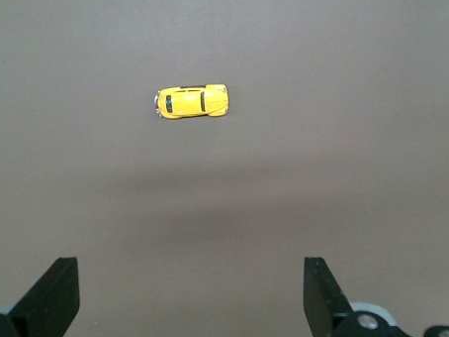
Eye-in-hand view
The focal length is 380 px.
Would you mind estimating how wide the car @ (192,101) is? A rough figure will do. My estimate is 4 centimeters.
depth of the car @ (192,101)
A rough figure will do. Its depth is about 57 centimeters.
How long is the car @ (192,101) in reality? A rough figure will do. Estimated 11 centimeters.
